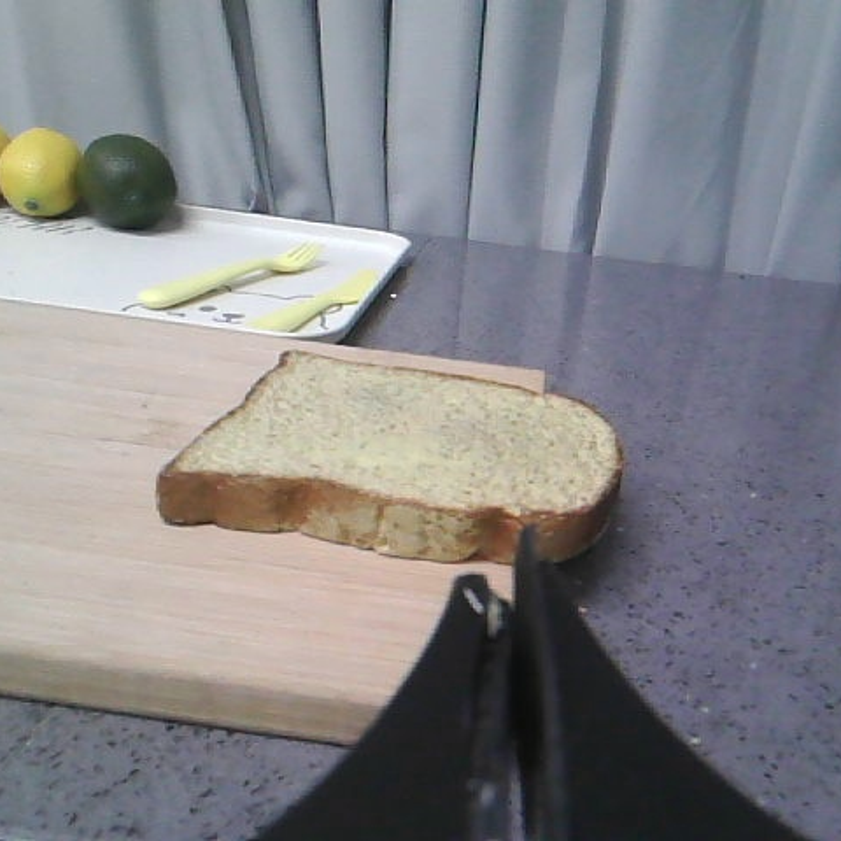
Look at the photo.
What is the forward (approach-axis) distance from the jaw tips to the bread?
163 millimeters.
From the tips of the fingers, how far forward along the approach axis is the wooden cutting board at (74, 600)?
About 101 millimeters.
Compute the lateral displacement of the wooden cutting board from the center of the fingertips.
Estimate: 116 millimeters to the left.
L/R offset to the bread from the tips?
It comes to 33 millimeters to the left.
